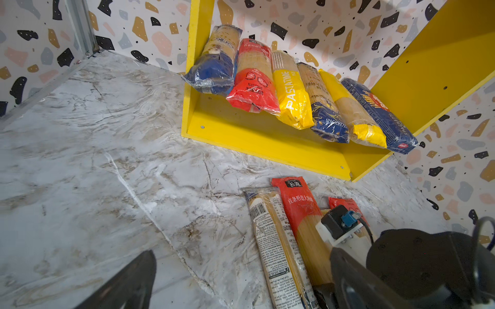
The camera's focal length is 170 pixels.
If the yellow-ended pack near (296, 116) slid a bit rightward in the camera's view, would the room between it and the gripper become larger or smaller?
larger
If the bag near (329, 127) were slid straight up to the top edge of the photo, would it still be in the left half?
no
